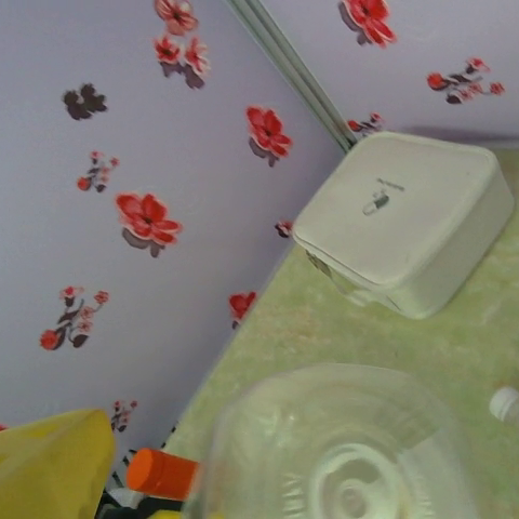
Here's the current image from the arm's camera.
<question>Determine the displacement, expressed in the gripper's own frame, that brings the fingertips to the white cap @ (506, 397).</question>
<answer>right by 0.179 metres, down by 0.209 metres and forward by 0.233 metres</answer>
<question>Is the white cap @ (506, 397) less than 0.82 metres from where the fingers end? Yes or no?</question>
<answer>yes</answer>
